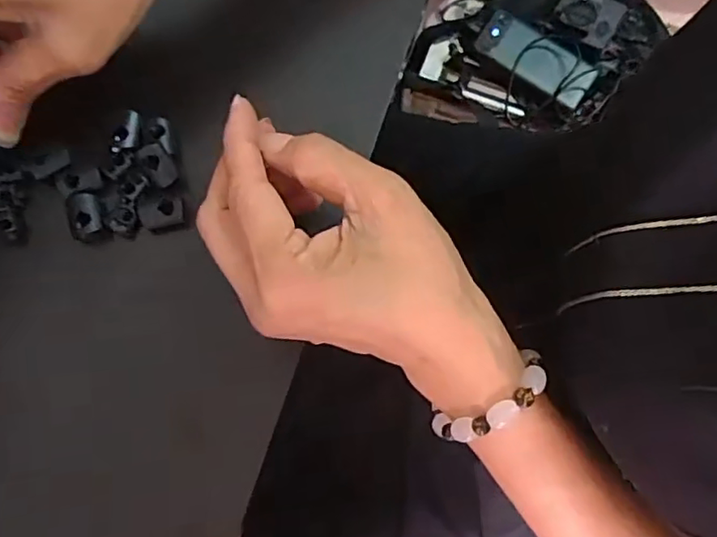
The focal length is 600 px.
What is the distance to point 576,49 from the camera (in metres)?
0.718

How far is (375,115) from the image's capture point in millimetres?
426

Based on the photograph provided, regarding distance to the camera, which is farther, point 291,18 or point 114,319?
point 291,18

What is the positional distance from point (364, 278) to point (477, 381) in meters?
0.069

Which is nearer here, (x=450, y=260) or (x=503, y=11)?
(x=450, y=260)

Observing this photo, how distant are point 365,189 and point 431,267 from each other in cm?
3.9

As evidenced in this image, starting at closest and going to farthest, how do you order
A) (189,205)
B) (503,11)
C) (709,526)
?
1. (709,526)
2. (189,205)
3. (503,11)

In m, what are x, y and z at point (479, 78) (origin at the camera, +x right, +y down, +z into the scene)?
(0.153, -0.241, 0.758)

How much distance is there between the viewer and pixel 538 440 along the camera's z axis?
0.827 ft

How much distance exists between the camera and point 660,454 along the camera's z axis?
0.204 metres

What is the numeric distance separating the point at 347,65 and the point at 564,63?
16.91 inches

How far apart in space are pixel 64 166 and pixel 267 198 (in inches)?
4.70

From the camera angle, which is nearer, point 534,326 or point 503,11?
point 534,326

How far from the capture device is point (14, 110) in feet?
0.852

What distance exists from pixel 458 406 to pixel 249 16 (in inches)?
9.73

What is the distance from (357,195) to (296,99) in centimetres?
19.5

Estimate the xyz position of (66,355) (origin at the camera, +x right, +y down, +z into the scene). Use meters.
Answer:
(-0.149, 0.045, 0.307)

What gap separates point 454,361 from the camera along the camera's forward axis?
0.244 metres

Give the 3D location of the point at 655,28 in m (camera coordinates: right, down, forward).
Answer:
(0.365, -0.295, 0.737)

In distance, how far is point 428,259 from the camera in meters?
0.230

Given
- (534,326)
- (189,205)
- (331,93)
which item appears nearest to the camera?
(189,205)

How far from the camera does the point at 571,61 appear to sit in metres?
0.719

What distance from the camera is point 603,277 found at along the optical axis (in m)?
0.226
